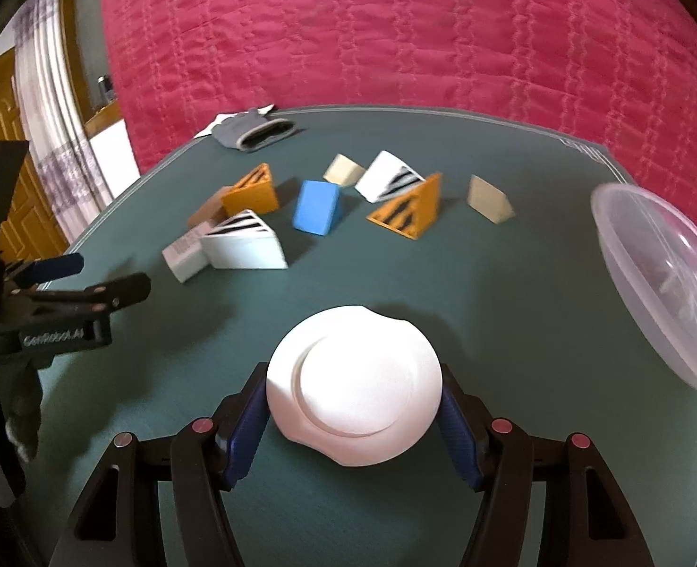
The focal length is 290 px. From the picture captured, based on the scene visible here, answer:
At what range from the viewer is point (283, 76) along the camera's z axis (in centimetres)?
44.7

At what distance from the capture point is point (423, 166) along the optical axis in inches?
10.40

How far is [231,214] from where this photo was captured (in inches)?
8.71

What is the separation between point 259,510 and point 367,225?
18.7 centimetres

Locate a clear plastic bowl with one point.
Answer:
(657, 283)

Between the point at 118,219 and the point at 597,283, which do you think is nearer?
the point at 597,283

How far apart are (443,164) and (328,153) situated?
127 millimetres

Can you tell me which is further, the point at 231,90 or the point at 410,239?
the point at 231,90

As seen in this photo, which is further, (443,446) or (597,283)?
(597,283)

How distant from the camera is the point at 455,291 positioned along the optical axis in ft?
0.518

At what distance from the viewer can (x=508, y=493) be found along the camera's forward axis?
0.148 ft

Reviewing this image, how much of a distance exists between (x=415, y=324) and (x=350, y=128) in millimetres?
320

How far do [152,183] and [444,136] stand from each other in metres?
0.419

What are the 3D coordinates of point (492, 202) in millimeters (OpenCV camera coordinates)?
(106, -60, 189)

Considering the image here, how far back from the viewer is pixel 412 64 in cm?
38.0

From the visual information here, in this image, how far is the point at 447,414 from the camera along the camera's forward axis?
0.088 m

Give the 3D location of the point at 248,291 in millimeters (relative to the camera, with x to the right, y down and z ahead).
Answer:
(-62, 5, 175)

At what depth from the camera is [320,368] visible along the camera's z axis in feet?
0.349
